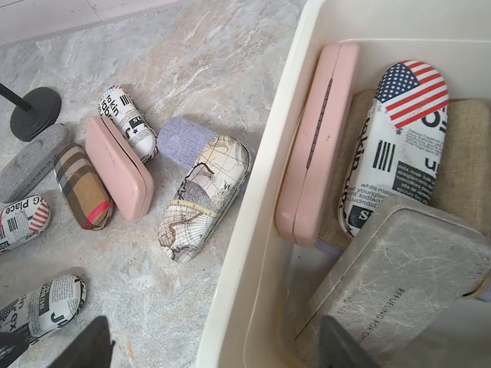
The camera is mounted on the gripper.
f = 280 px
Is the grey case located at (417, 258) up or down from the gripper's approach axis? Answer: down
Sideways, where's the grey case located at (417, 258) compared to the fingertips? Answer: 138 millimeters right
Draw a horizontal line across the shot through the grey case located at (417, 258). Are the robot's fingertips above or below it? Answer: below
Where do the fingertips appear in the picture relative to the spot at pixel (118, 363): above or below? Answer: above
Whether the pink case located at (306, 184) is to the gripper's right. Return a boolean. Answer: true
